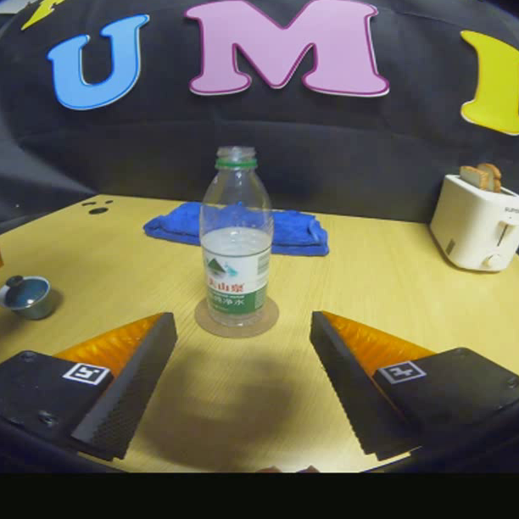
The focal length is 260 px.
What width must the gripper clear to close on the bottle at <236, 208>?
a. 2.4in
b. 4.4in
a.
